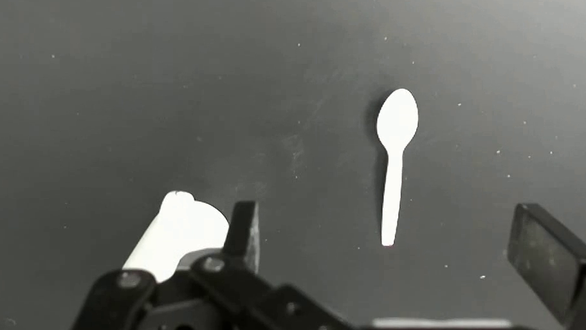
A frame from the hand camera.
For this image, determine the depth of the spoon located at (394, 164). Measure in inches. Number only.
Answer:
15
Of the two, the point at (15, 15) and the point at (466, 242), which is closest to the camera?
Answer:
point at (15, 15)
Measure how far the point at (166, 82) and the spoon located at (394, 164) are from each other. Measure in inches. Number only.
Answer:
8
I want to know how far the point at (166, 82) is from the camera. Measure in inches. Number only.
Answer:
14
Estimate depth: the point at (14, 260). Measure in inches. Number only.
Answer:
16
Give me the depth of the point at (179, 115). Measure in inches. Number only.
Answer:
15
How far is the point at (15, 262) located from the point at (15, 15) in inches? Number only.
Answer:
8
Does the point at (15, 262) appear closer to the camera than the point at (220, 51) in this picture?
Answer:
nope
